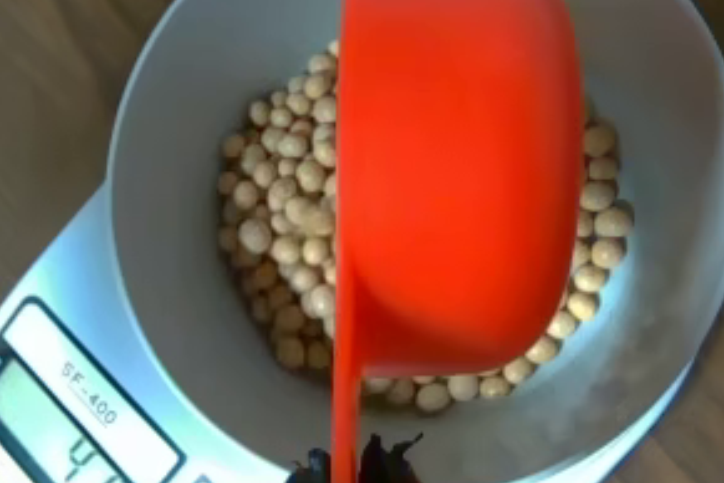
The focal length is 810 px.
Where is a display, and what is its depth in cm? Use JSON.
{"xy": [41, 424], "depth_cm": 23.3}
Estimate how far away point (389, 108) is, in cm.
9.3
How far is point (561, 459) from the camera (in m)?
0.139
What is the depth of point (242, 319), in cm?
18.3
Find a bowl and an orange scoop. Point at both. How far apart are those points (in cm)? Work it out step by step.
Bowl: pixel (255, 13), depth ~ 17.7 cm
Orange scoop: pixel (461, 123), depth ~ 9.3 cm
Gap across the image ~ 4.8 cm
Depth gap = 17.7 - 9.3 = 8.4 cm
Straight-line distance = sqrt(gap across the image**2 + depth gap**2) = sqrt(4.8**2 + 8.4**2) = 9.7 cm
